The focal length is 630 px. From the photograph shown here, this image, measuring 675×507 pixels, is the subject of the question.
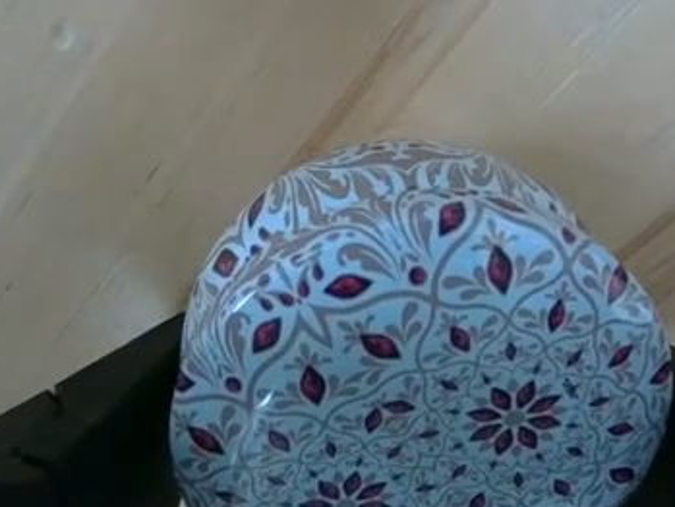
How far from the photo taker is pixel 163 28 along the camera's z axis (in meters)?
0.088

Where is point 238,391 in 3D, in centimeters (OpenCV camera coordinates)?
(-1.1, 1.5, 7.0)

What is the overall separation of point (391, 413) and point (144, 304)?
54mm

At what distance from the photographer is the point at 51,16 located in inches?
3.39

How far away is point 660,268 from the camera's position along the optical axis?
0.377 feet

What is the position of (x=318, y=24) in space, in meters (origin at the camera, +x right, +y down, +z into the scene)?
(-0.003, -0.033, 0.090)

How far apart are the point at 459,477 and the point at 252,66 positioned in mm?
63

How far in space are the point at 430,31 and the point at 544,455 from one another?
0.060 meters

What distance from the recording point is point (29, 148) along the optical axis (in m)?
0.094

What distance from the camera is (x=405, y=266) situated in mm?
65

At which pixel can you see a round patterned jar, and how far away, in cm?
(428, 358), 6.9 cm

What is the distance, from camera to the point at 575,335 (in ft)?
0.228

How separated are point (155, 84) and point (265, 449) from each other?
5.4 centimetres

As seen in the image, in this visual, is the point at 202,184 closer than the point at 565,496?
No

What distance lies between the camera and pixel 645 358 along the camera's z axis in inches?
2.86

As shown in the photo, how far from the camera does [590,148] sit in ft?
0.338

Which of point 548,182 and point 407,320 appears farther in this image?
point 548,182
